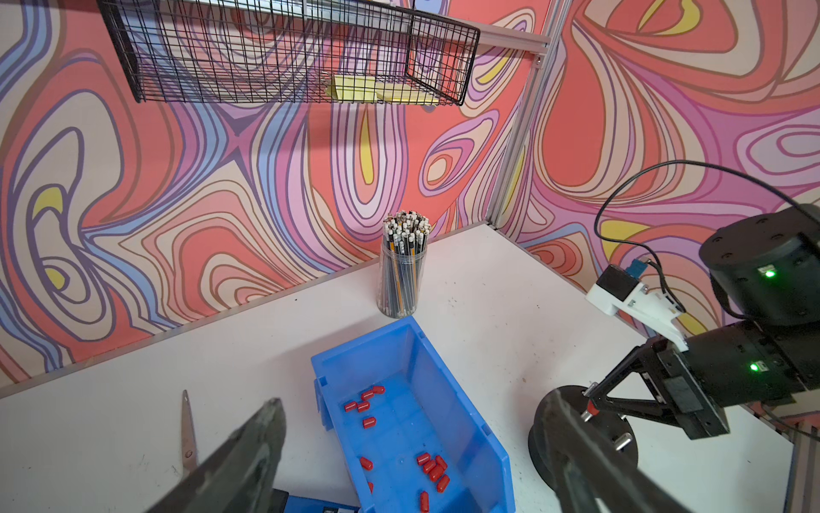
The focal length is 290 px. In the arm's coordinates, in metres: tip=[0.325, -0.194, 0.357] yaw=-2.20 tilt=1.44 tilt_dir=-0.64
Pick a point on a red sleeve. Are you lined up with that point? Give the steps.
Red sleeve: at (590, 407)
Where the gripper would land, going straight down: below the image
Error right in the image ~ 0.247 m
Error up in the image ~ 0.136 m
Image right, in the arm's axes = (cos(yaw), sin(yaw)) = (cos(-2.20), sin(-2.20)) = (-0.589, -0.808)
Image up, in the arm's axes = (-sin(yaw), cos(yaw)) = (0.808, -0.589)
Move = error right * image right + error up * image up = 0.247 * (-0.589, -0.808) + 0.136 * (0.808, -0.589) = (-0.036, -0.280) m
Goal = tip + move = (0.325, -0.194) + (-0.036, -0.280) = (0.289, -0.474) m
Length of the move = sqrt((-0.036)**2 + (-0.280)**2) = 0.282 m
Lined up (within 0.02 m)? 0.282 >= 0.02, so no
